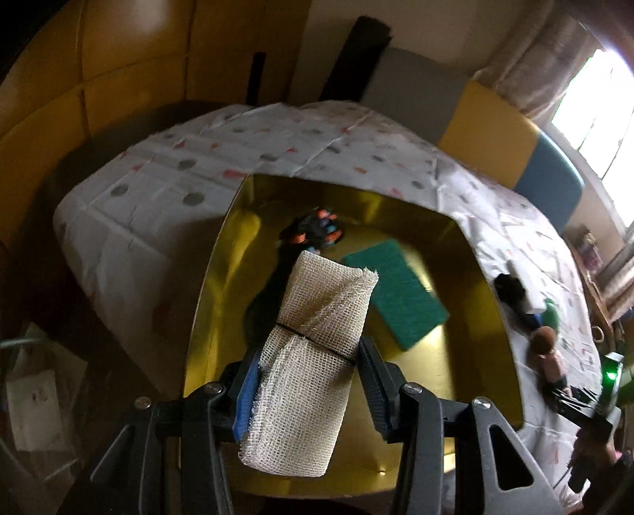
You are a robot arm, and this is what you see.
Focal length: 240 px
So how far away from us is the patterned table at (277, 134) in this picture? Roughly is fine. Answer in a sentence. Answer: Relative to the camera, the patterned table at (277, 134) sits at a depth of 43 cm.
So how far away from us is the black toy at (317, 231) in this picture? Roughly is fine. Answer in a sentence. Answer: Relative to the camera, the black toy at (317, 231) sits at a depth of 22 cm.
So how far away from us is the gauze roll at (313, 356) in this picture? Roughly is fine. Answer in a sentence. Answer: Relative to the camera, the gauze roll at (313, 356) sits at a depth of 10 cm.
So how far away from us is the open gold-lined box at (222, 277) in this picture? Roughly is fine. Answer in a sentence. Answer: Relative to the camera, the open gold-lined box at (222, 277) sits at a depth of 21 cm.
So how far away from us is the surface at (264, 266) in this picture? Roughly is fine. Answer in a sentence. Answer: Relative to the camera, the surface at (264, 266) sits at a depth of 24 cm.
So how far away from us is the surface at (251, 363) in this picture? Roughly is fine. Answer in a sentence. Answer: Relative to the camera, the surface at (251, 363) sits at a depth of 9 cm.
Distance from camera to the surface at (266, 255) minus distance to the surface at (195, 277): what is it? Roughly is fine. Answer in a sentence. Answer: The additional distance from the camera to the surface at (266, 255), beyond the surface at (195, 277), is 3 cm.
